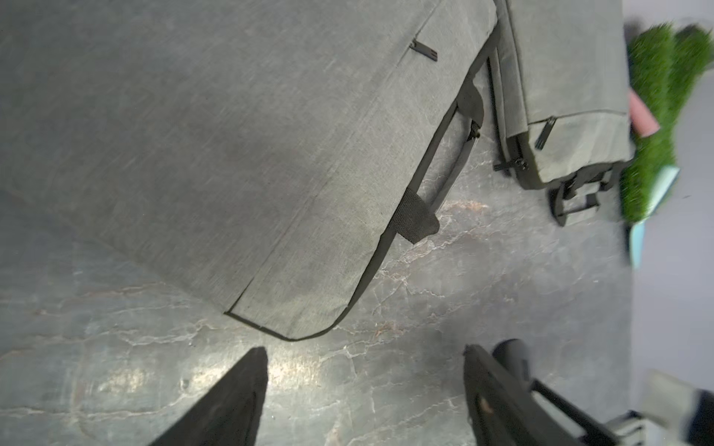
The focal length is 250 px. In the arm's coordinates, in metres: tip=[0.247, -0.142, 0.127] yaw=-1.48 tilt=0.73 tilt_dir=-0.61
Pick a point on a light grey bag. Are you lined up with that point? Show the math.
Light grey bag: pixel (559, 59)
Going straight down, the gripper lands at: (300, 310)
Error right in the picture ≈ 0.288 m
Error up in the picture ≈ 0.236 m
Picture right, in the arm's axes = (cos(yaw), sin(yaw)) = (cos(-1.48), sin(-1.48)) = (0.091, -0.996)
Picture up, in the arm's axes = (-sin(yaw), cos(yaw)) = (0.996, 0.091)
Move = error right × picture right + error up × picture up = 0.288 × (0.091, -0.996) + 0.236 × (0.996, 0.091) = (0.261, -0.265) m
New position = tip + move = (0.247, -0.142) + (0.261, -0.265) = (0.508, -0.407) m
Distance to move = √(0.261² + (-0.265)²) = 0.372 m
Lined up (within 0.02 m)? 0.372 ≥ 0.02, so no
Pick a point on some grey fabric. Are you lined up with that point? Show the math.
Grey fabric: pixel (221, 132)
Going straight down, the gripper lands at: (300, 310)
Error right in the picture ≈ -0.048 m
Error up in the picture ≈ 0.099 m
Picture right, in the arm's axes = (cos(yaw), sin(yaw)) = (cos(-1.48), sin(-1.48)) = (0.091, -0.996)
Picture up, in the arm's axes = (-sin(yaw), cos(yaw)) = (0.996, 0.091)
Move = error right × picture right + error up × picture up = -0.048 × (0.091, -0.996) + 0.099 × (0.996, 0.091) = (0.094, 0.057) m
New position = tip + move = (0.247, -0.142) + (0.094, 0.057) = (0.341, -0.085) m
Distance to move = √(0.094² + 0.057²) = 0.110 m
Lined up (within 0.02 m)? 0.110 ≥ 0.02, so no
